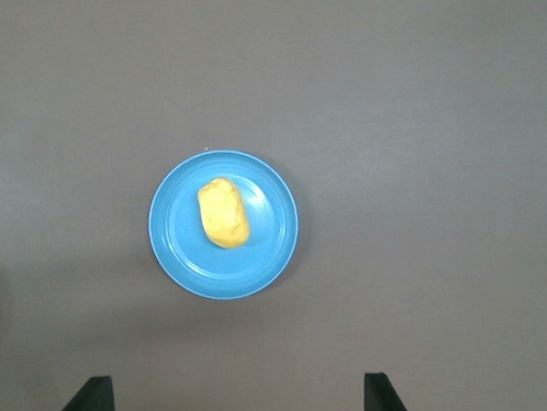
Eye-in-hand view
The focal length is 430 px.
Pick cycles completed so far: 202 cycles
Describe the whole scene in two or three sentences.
A smooth, rounded yellow object sits on a round blue plate, seen from above. The plate rests on a plain greyish-brown surface that is otherwise mostly empty. Two dark gripper tips show at the bottom edge of the view.
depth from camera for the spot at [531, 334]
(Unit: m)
0.583 metres
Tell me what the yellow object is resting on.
A blue plate
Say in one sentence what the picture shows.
The picture shows a top-down view of a yellow lump on a blue plate, with dark gripper tips at the bottom edge.
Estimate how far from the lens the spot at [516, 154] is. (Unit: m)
0.579 metres
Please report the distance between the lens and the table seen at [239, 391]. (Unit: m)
0.582 metres
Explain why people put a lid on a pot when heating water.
A lid traps heat and steam, so the water boils sooner.
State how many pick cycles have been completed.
202 cycles
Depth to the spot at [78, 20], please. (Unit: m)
0.578 metres
